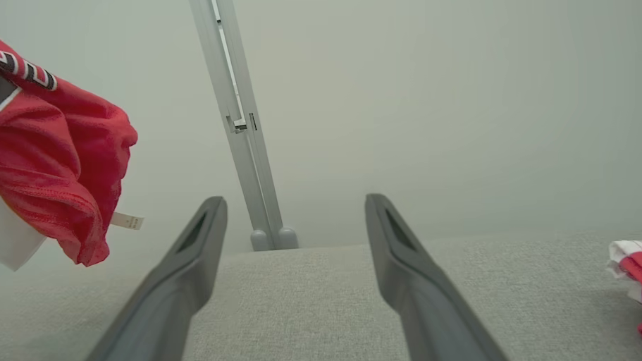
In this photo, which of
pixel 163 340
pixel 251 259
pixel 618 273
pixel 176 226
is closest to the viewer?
pixel 163 340

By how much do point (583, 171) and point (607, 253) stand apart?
0.35 metres

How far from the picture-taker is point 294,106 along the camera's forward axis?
66.5cm

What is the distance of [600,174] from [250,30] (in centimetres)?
66.9

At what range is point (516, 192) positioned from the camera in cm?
68.2

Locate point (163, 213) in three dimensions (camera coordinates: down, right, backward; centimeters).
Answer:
(8.0, -37.2, -79.4)

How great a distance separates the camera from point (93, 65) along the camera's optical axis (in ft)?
2.21

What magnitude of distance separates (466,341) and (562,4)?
2.200 feet

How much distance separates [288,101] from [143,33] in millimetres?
314

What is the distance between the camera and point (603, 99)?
1.984ft

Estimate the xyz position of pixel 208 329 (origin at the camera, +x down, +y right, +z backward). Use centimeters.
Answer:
(14.4, -10.7, -32.7)

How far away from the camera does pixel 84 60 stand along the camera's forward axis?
0.67 meters

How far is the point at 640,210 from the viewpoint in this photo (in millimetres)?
667

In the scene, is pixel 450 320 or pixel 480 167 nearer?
pixel 450 320

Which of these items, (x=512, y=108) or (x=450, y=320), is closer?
(x=450, y=320)

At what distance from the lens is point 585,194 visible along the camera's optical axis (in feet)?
2.19

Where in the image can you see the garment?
(29, 136)

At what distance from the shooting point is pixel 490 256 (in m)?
0.39
